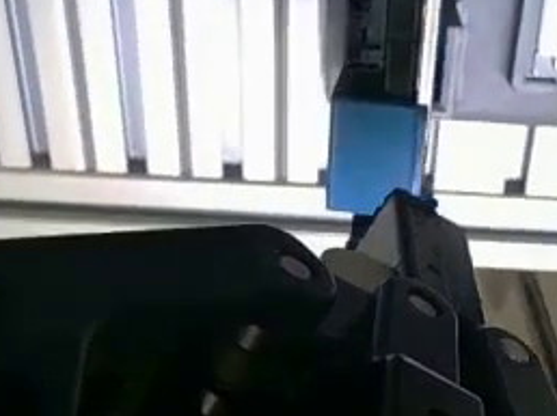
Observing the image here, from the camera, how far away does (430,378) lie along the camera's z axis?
9.7 centimetres

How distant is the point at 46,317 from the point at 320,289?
3.8 centimetres

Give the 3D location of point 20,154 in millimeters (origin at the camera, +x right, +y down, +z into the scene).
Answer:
(-109, -22, 385)

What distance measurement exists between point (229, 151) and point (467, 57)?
0.357 ft

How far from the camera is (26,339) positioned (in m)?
0.083

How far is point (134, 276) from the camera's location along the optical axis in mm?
99

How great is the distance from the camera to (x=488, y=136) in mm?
352

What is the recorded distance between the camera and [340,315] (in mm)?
115

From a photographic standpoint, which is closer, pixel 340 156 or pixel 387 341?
pixel 387 341

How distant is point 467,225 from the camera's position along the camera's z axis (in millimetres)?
377

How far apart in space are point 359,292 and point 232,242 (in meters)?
0.023

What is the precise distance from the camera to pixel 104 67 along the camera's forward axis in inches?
14.19

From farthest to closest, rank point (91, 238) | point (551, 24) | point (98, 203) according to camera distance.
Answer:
1. point (98, 203)
2. point (551, 24)
3. point (91, 238)

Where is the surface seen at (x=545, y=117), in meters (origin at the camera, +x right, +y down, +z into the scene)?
(0.106, -0.036, 0.335)

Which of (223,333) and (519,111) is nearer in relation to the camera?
(223,333)

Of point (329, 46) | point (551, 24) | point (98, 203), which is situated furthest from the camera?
point (98, 203)

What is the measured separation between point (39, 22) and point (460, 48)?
16.5cm

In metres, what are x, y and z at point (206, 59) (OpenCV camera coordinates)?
(-0.028, -0.059, 0.353)

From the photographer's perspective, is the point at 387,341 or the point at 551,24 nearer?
the point at 387,341

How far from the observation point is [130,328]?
95mm

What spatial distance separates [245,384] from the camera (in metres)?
0.109

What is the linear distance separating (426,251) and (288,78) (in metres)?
0.218

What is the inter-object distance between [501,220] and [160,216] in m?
0.151
